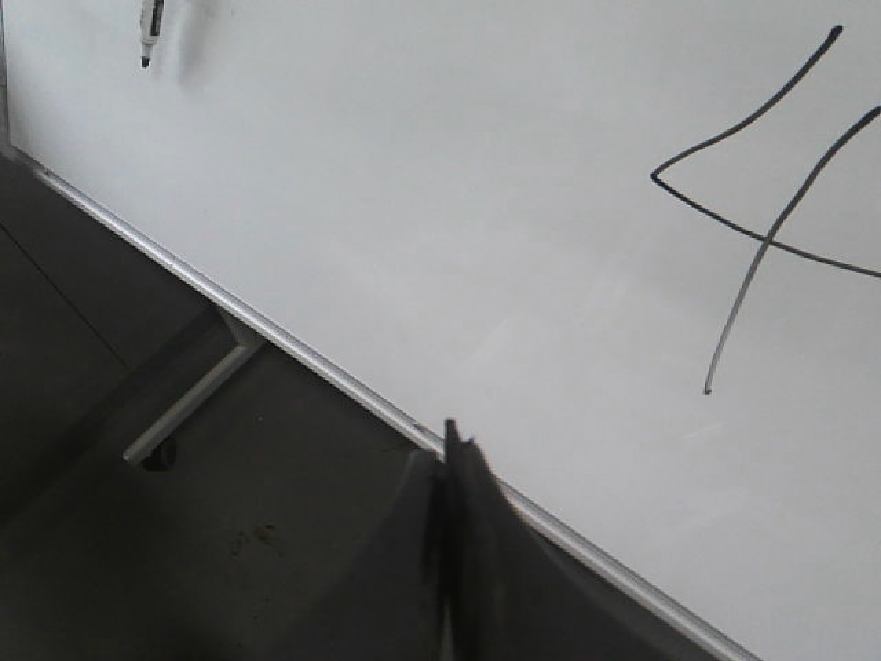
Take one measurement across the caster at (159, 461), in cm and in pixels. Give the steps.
Physical size ~ 6.4 cm
Endpoints: (150, 471), (175, 446)
Size in the image = sqrt((175 - 150)**2 + (471 - 446)**2) = 35 px
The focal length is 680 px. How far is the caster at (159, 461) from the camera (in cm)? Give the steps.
Distance from the camera = focal length * physical size / size in the image = 680 * 6.4 / 35 = 124.3 cm
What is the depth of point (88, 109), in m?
0.616
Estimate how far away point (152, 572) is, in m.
1.176
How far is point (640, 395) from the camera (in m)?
0.390
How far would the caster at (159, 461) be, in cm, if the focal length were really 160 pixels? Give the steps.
Distance from the camera = focal length * physical size / size in the image = 160 * 6.4 / 35 = 29.3 cm
